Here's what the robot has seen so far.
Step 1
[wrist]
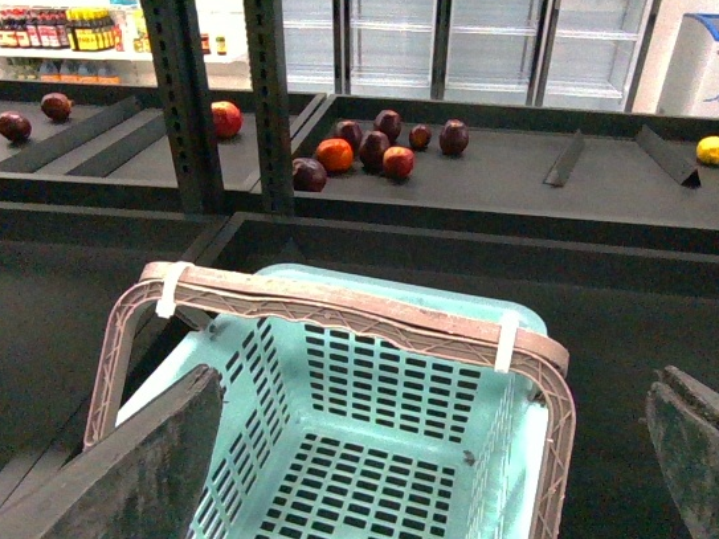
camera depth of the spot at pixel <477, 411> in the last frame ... 54.1 cm
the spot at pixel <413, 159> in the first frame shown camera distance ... 124.6 cm
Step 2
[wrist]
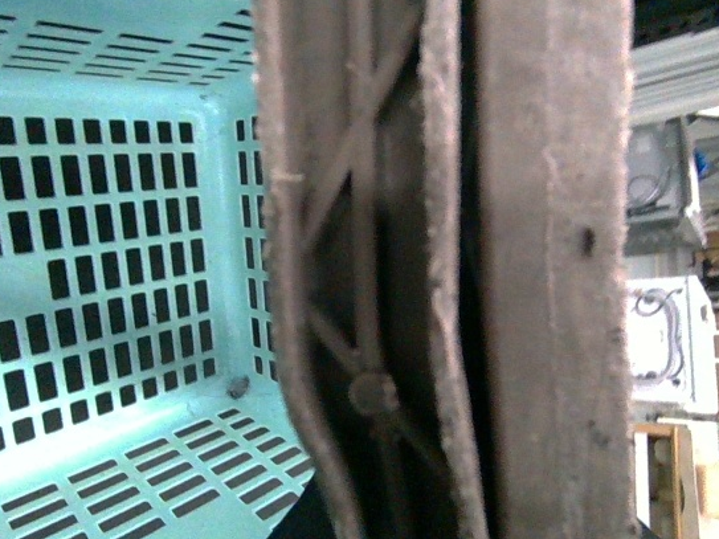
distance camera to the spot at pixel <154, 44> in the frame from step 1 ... 80.2 cm
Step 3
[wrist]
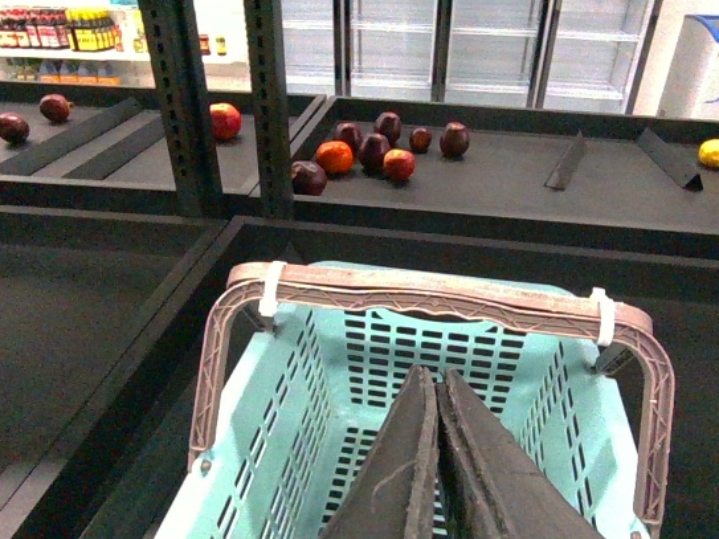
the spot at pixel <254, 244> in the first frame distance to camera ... 91.9 cm
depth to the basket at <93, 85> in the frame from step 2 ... 27.6 cm
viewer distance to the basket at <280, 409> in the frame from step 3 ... 45.6 cm
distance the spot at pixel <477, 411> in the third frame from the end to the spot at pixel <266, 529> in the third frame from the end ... 23.6 cm
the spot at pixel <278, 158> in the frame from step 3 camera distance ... 85.7 cm
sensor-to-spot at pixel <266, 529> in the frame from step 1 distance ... 50.7 cm
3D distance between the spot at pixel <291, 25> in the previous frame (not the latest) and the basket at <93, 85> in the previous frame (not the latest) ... 24.3 cm
